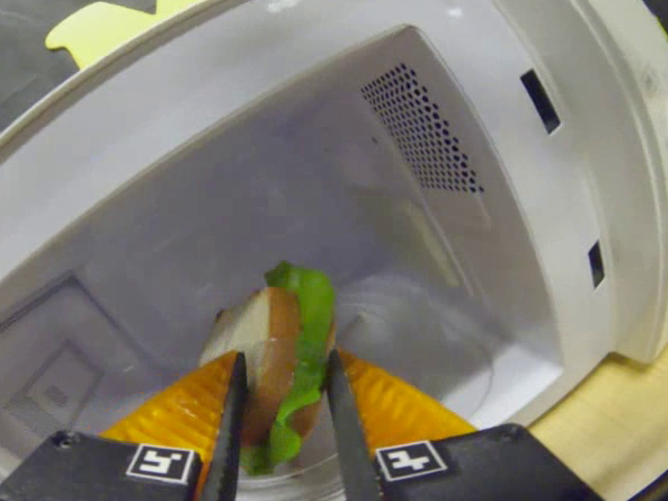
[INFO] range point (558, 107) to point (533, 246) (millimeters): 58
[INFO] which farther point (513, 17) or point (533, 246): point (533, 246)
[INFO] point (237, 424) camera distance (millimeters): 90
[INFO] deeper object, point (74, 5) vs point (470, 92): point (74, 5)
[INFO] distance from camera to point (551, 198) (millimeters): 114
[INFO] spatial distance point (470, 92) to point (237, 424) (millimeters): 131
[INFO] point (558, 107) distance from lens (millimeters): 99
